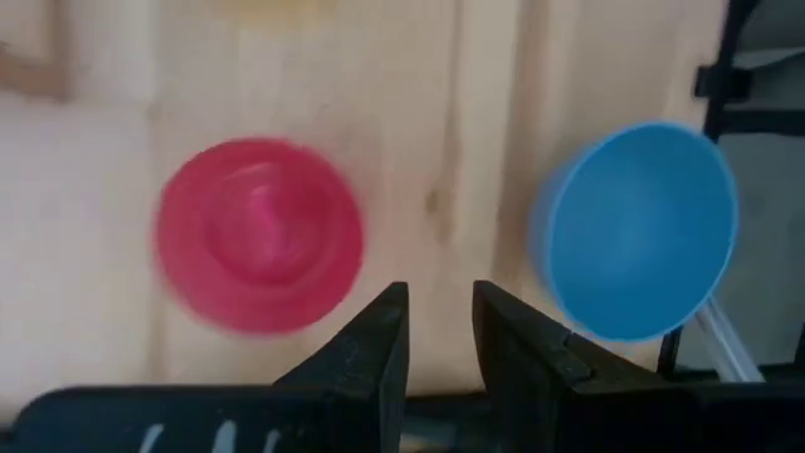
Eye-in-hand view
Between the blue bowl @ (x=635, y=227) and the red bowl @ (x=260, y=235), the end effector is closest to the red bowl.
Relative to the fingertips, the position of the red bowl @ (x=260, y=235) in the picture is higher.
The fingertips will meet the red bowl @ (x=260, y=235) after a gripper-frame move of 11.0 cm to the left, 4.4 cm down and 16.4 cm forward.
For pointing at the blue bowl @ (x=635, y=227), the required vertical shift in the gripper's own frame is down.
